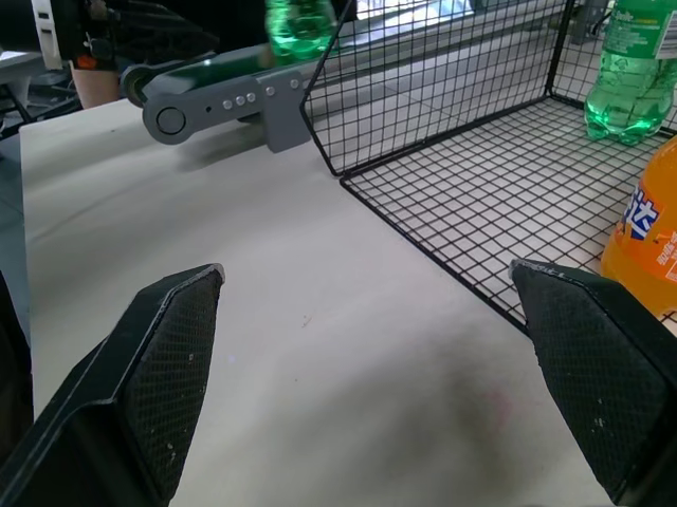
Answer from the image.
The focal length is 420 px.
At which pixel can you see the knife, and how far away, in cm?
I can't find the knife in this picture.
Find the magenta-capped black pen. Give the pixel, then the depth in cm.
I can't find the magenta-capped black pen in this picture.
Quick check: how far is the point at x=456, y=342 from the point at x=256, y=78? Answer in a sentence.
The actual distance between the point at x=456, y=342 and the point at x=256, y=78 is close to 27.0 centimetres.
